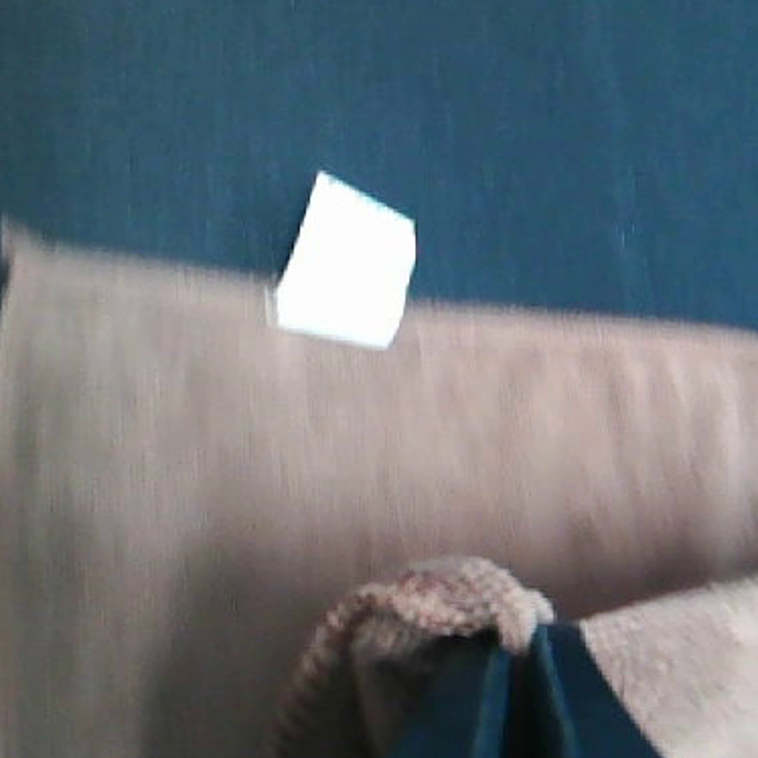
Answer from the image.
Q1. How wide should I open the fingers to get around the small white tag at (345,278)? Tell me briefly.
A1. Around 3.0cm, I'd say.

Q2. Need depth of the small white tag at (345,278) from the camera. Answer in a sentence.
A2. I'd say 24.5cm.

